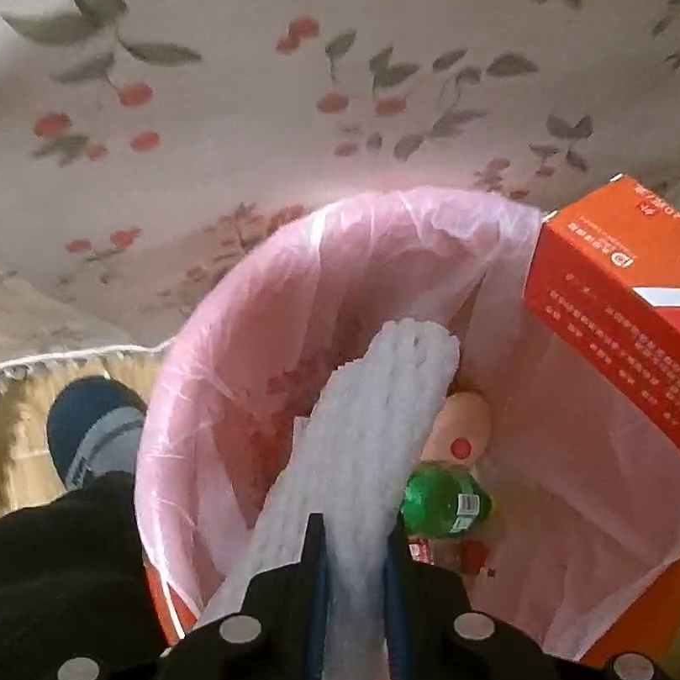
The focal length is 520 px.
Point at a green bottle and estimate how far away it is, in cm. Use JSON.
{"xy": [443, 499], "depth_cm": 41.1}
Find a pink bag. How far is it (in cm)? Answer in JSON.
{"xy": [597, 499], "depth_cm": 29.8}
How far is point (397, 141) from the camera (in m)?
0.19
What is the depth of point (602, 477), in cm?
29.2
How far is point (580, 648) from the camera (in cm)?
23.8
